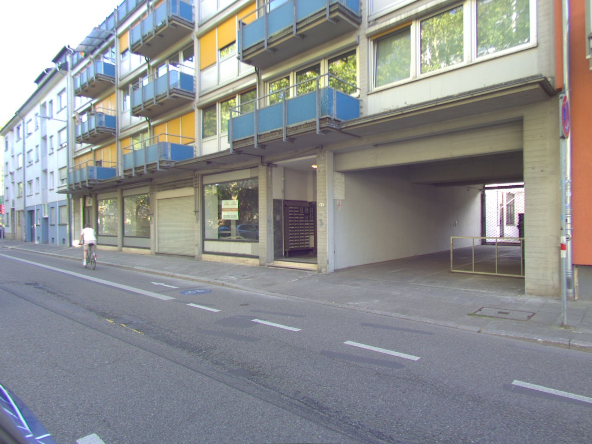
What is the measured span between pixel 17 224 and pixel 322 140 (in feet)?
139

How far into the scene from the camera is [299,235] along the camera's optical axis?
507 inches

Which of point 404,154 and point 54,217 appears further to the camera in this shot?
point 54,217

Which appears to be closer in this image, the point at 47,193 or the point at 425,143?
the point at 425,143

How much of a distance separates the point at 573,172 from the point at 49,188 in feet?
114

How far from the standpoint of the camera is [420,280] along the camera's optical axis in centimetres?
858

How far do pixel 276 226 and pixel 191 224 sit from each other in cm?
484

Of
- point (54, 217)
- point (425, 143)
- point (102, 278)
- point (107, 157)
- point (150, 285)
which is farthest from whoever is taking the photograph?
point (54, 217)

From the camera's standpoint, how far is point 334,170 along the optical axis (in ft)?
35.0

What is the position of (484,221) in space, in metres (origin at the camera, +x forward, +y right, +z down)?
(20.25, 10.53, -0.06)

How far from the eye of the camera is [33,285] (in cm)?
1047

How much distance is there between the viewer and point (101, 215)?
77.0ft

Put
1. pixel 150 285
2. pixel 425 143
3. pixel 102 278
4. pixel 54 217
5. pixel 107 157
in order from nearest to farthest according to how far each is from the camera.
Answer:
1. pixel 425 143
2. pixel 150 285
3. pixel 102 278
4. pixel 107 157
5. pixel 54 217

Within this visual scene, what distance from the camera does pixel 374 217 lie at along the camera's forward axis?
12222 mm

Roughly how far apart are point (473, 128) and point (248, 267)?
7.83 meters

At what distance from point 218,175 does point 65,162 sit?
19.1m

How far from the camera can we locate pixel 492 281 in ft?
26.6

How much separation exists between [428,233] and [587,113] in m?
9.40

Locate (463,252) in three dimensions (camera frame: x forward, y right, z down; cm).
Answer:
(1591, 732, 128)

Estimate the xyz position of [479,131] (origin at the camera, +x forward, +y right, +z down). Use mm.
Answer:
(7982, 4033, -1935)

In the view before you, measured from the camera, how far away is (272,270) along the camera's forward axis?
1138cm

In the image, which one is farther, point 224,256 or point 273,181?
point 224,256

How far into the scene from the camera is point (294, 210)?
41.7 ft
